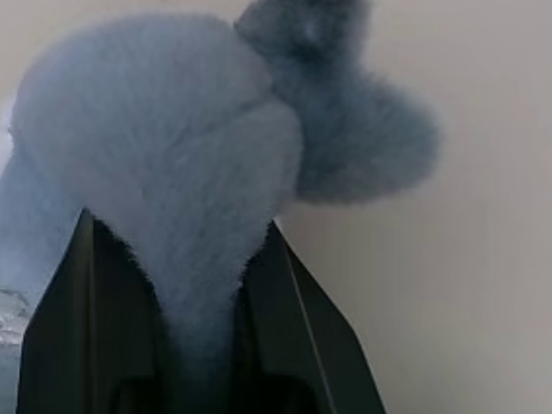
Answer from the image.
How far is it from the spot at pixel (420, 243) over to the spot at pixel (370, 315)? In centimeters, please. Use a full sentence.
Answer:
The distance from the spot at pixel (420, 243) to the spot at pixel (370, 315) is 2.0cm.
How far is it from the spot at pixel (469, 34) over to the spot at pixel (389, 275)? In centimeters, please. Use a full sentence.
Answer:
The distance from the spot at pixel (469, 34) to the spot at pixel (389, 275) is 5.9cm.
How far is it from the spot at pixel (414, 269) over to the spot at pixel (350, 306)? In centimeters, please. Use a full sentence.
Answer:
The distance from the spot at pixel (414, 269) to the spot at pixel (350, 306) is 1.7cm.
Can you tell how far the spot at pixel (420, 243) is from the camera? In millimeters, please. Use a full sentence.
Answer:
The spot at pixel (420, 243) has a depth from the camera of 181mm.
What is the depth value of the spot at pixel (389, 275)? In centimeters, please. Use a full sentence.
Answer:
The spot at pixel (389, 275) is at a depth of 17.9cm.
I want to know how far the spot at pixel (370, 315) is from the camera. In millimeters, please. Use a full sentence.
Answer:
In camera coordinates, the spot at pixel (370, 315) has a depth of 177mm.
